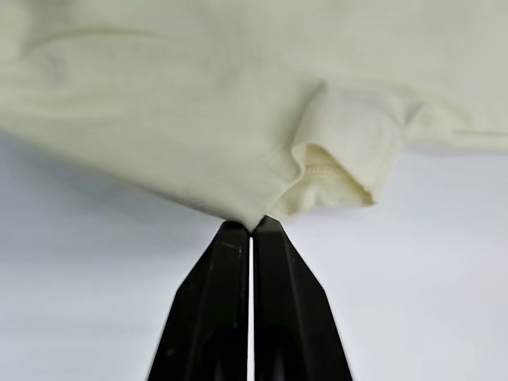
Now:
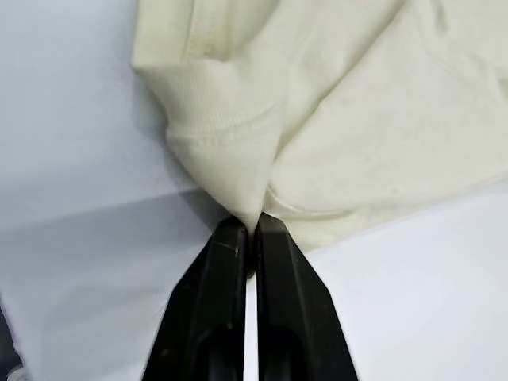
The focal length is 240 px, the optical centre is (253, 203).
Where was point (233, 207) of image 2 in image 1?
moved
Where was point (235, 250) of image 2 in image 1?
on the gripper
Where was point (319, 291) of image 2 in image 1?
on the gripper
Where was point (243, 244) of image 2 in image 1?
on the gripper
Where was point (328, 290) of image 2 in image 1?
on the gripper
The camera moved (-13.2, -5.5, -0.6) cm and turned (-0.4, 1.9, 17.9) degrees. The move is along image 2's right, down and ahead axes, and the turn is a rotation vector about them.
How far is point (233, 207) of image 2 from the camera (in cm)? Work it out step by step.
Same point in image 1: it moved, so can't triangulate
Depth ≈ 7.8 cm
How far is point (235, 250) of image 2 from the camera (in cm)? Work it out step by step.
Same point in image 1: it moves with the camera, so can't triangulate
Depth ≈ 6.8 cm
